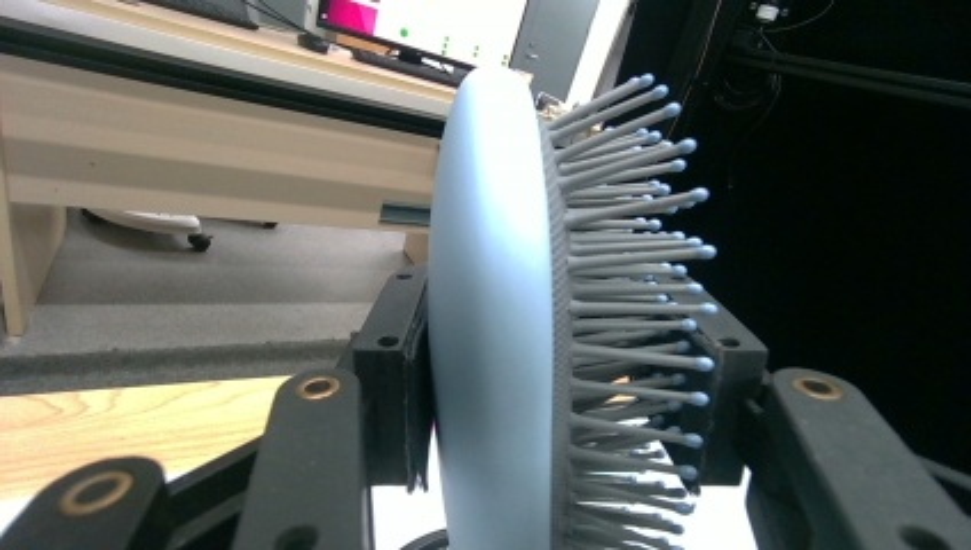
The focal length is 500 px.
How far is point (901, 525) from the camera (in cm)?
5.0
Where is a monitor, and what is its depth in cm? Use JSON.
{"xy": [456, 33], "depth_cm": 154.3}
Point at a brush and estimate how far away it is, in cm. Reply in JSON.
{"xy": [537, 464], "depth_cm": 7.0}
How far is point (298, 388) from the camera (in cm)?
7.1
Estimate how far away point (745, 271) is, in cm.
124.4
